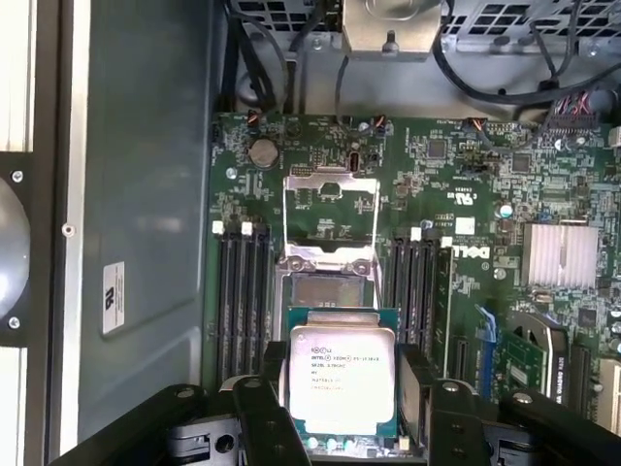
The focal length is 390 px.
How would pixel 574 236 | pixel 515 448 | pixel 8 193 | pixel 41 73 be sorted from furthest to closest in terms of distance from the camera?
1. pixel 8 193
2. pixel 574 236
3. pixel 41 73
4. pixel 515 448

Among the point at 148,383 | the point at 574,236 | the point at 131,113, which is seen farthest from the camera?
the point at 574,236

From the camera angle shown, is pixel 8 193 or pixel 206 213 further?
pixel 8 193

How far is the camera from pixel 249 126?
0.267m

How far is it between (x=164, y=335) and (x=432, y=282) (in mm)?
179

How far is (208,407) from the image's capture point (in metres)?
0.107

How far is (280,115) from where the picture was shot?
0.277 meters

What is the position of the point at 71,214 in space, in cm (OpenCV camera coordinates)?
(-8.3, -0.8, 13.2)

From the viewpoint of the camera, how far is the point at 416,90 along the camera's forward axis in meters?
0.284

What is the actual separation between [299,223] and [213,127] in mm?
93

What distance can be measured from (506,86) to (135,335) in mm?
296

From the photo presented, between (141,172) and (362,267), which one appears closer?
(141,172)

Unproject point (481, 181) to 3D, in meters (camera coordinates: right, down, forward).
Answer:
(0.120, -0.040, 0.268)

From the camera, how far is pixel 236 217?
280mm

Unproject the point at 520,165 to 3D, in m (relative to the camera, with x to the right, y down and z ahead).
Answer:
(0.146, -0.050, 0.266)

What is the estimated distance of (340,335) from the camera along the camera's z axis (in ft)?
0.498

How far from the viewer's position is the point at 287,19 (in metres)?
0.264

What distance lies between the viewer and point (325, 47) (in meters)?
0.288

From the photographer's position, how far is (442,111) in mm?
282

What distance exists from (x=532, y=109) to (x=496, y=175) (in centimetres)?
6.0

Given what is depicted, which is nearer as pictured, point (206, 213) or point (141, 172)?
point (141, 172)

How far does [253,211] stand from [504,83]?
207 millimetres

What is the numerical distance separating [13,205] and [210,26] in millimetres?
208
